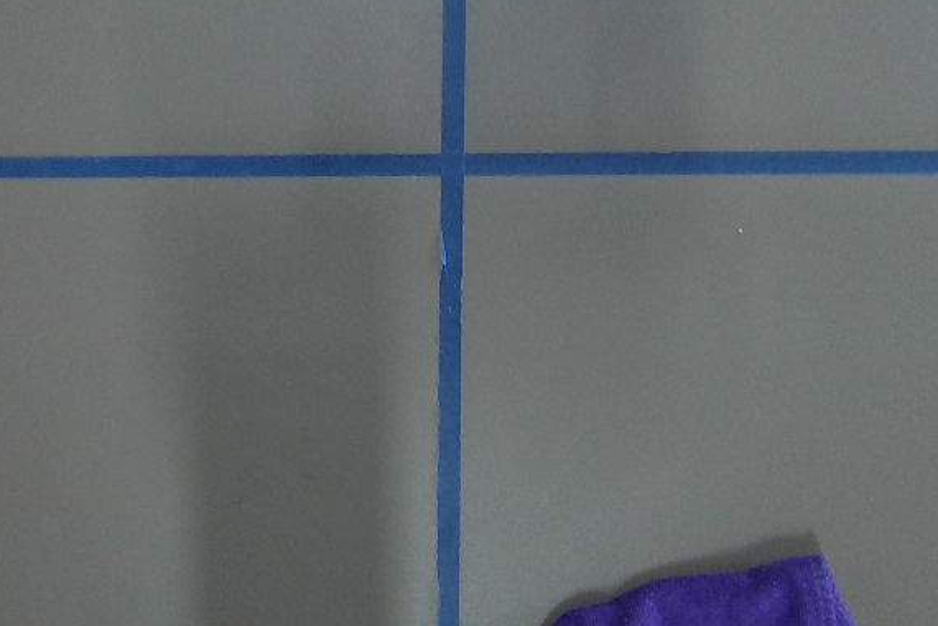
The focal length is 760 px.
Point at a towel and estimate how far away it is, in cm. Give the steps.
Position in the image: (779, 615)
Edge pixels: (570, 611), (848, 611)
Span in the image = 848 − 570 = 278 px
Physical span ≈ 11.2 cm
Depth = focal length × physical span ÷ span in the image = 760 × 11.2 ÷ 278 = 30.6 cm
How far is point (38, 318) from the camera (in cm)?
35.0
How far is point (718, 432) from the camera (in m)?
0.329
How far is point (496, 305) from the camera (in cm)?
33.5
